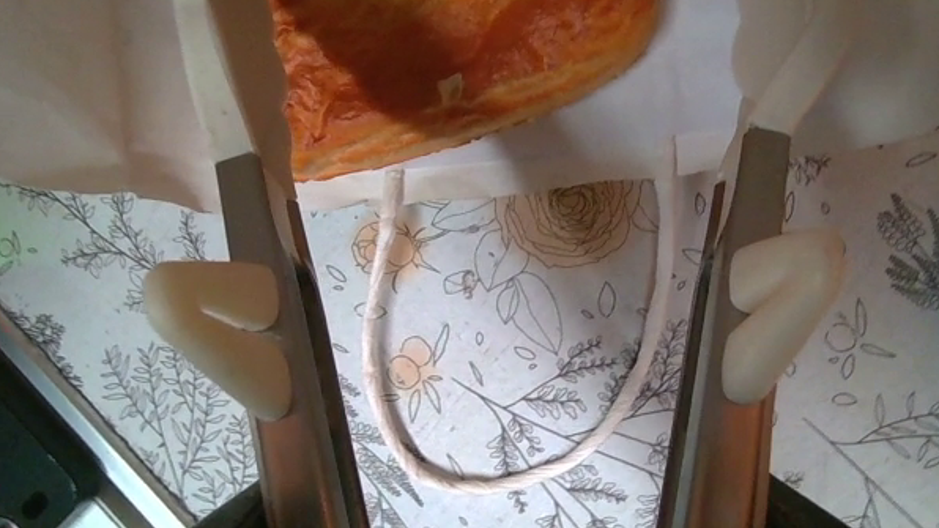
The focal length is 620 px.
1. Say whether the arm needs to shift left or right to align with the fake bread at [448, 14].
left
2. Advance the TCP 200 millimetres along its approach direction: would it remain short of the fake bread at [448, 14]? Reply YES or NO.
NO
